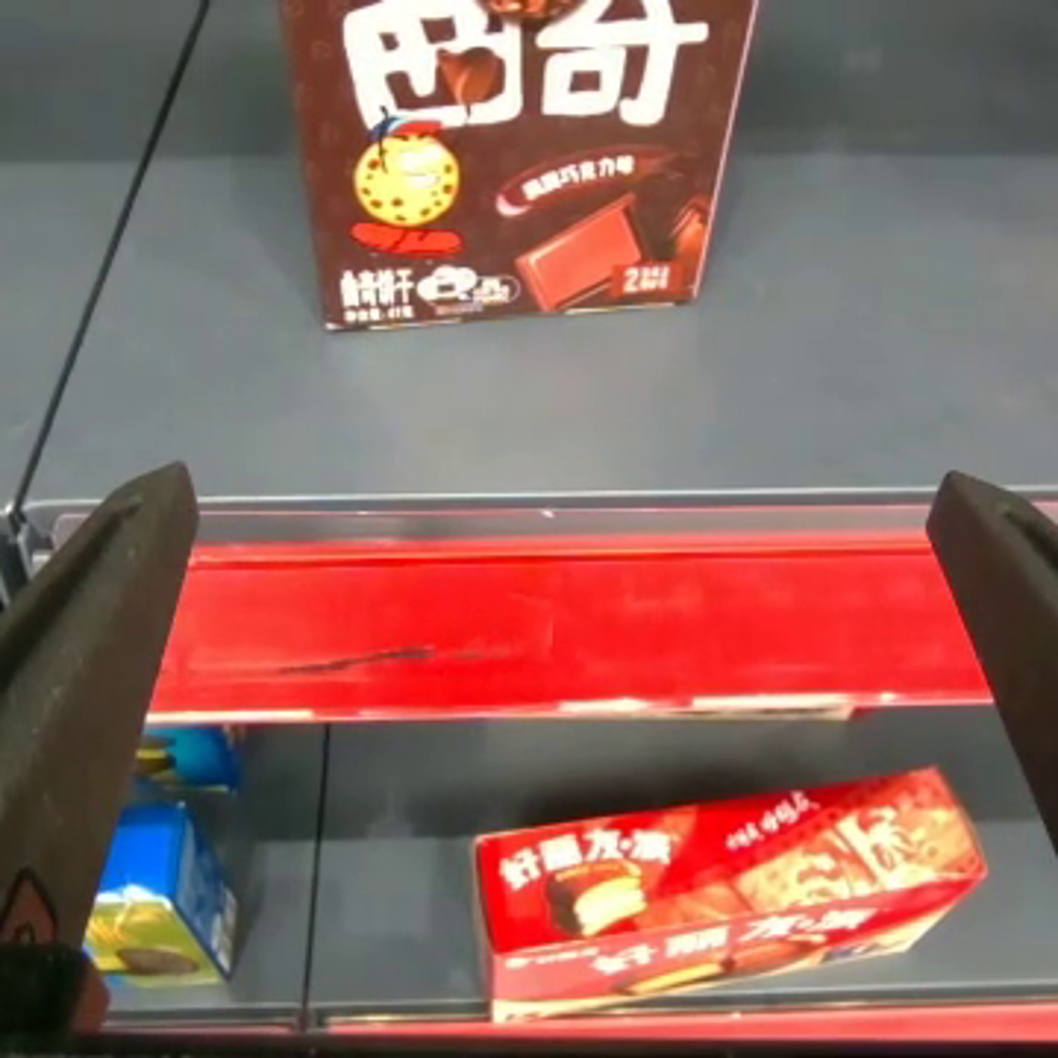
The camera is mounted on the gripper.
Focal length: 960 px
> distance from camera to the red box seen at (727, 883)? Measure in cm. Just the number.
46.2
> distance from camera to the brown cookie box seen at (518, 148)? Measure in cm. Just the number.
20.6
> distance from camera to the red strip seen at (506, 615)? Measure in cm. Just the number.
21.2
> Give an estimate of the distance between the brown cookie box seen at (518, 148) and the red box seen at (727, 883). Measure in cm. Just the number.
37.6
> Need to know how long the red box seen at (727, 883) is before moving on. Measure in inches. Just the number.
9.6
